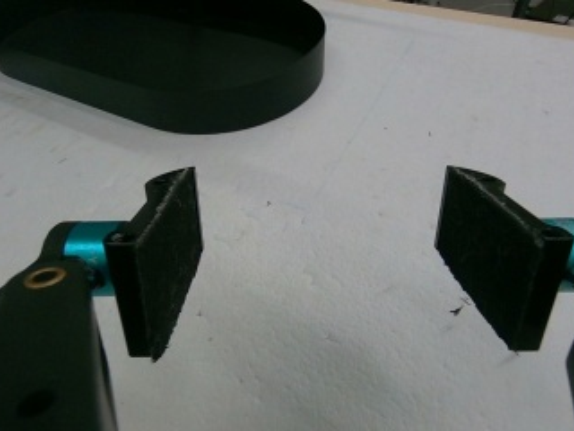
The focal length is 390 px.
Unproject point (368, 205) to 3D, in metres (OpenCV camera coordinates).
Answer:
(0.040, -0.005, 0.193)

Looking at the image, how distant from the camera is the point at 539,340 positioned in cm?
7.9

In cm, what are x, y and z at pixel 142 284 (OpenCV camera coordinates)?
(-2.8, 1.3, 7.4)

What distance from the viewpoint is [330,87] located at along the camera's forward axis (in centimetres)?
26.8

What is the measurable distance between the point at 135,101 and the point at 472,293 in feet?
0.70

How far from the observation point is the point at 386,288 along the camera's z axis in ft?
0.53

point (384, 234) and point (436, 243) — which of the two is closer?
point (436, 243)

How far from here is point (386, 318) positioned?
0.15 metres

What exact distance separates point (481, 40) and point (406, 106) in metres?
0.12

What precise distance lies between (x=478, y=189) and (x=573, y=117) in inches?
7.86

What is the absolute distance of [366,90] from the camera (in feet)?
0.87

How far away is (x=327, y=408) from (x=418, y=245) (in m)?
0.08

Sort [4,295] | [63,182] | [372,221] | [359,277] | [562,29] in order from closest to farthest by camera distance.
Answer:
[4,295] < [359,277] < [372,221] < [63,182] < [562,29]

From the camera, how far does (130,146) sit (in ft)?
0.77

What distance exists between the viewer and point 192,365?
0.472 ft

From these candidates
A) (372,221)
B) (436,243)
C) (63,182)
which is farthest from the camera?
(63,182)

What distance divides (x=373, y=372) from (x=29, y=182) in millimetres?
206

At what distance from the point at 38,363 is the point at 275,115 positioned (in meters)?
0.21

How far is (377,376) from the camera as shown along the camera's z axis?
138 millimetres

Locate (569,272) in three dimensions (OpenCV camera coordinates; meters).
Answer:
(0.057, 0.011, 0.077)

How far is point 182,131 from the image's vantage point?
23.9 centimetres

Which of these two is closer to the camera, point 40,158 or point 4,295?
point 4,295

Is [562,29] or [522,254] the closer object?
[522,254]
